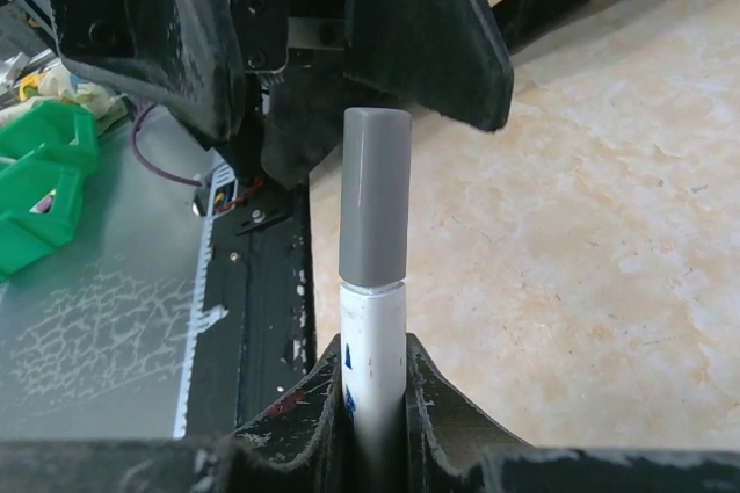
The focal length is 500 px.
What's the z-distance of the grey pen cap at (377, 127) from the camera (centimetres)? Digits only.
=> 8.1
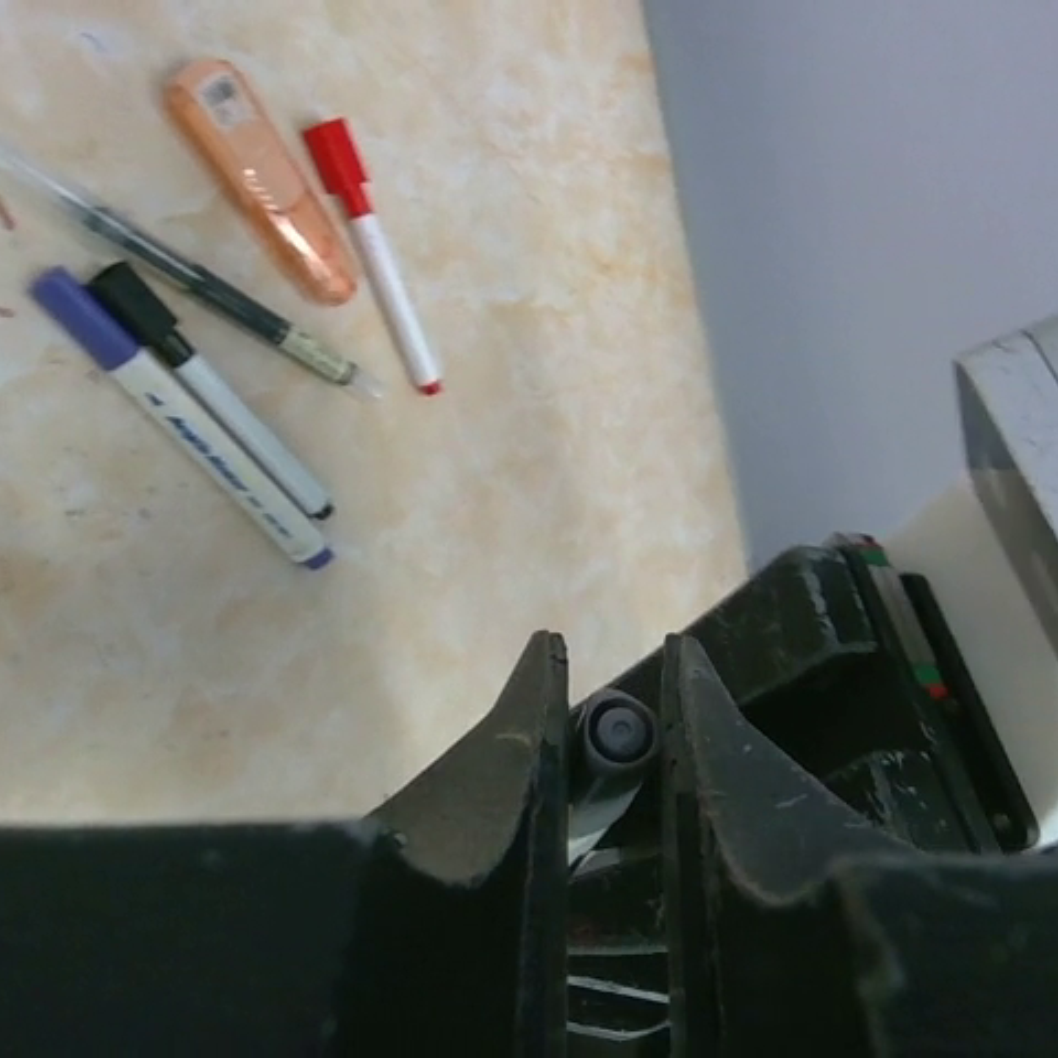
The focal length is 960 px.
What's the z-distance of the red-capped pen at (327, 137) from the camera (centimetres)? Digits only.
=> 33.4
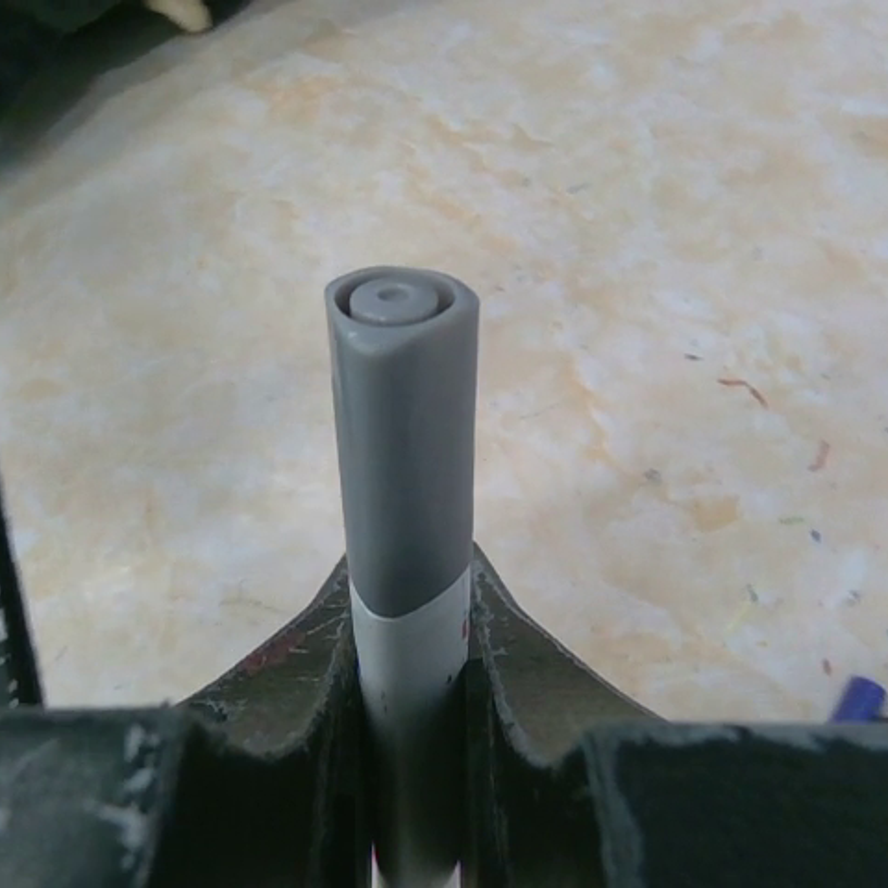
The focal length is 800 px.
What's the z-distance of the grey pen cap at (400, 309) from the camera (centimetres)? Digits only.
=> 8.5
